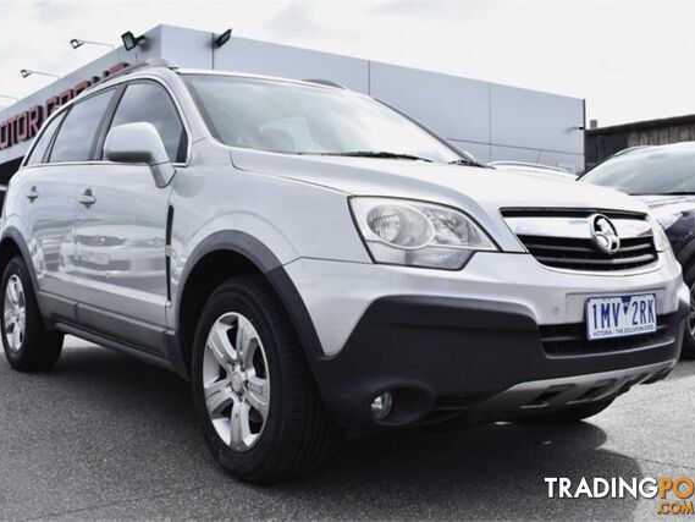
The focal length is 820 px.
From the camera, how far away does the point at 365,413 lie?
2.56 metres

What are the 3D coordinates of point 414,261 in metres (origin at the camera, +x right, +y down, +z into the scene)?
(0.21, 0.00, 2.55)

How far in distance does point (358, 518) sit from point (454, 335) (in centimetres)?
70

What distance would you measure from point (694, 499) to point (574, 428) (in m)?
0.97

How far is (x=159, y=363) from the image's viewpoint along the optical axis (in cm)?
359

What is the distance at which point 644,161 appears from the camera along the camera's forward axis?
22.3 feet

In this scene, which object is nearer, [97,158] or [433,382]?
[433,382]

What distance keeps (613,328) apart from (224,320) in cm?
139

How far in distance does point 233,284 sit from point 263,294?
180 mm

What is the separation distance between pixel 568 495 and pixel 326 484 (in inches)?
34.0

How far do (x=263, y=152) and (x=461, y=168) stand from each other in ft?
2.58

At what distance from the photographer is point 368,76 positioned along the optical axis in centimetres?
1852

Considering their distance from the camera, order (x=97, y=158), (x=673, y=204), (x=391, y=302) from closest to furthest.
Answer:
1. (x=391, y=302)
2. (x=97, y=158)
3. (x=673, y=204)

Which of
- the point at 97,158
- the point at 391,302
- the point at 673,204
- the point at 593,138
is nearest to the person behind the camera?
the point at 391,302

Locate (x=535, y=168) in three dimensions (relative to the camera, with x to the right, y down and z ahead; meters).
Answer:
(1.44, -0.71, 6.31)

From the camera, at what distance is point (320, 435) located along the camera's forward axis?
277 centimetres

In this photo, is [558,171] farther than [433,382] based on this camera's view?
Yes

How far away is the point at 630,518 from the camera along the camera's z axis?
2711 millimetres

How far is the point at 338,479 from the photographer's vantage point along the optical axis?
9.98 feet

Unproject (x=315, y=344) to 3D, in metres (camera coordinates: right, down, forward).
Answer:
(-0.10, 0.27, 2.63)

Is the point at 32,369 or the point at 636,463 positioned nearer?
the point at 636,463

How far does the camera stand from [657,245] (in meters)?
3.23

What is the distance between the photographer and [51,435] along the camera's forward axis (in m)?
3.68
